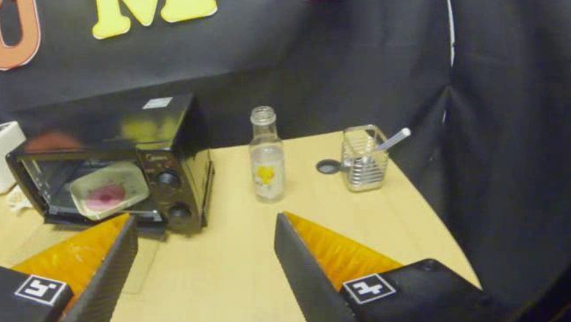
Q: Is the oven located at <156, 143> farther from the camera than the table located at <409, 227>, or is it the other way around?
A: The table
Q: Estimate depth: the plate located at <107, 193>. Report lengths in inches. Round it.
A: 17 in
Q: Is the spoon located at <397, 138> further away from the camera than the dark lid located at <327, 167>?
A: No
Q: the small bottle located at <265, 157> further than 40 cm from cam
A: Yes
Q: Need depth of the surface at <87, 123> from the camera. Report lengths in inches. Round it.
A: 17 in
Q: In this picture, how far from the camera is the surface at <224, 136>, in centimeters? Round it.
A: 81 cm
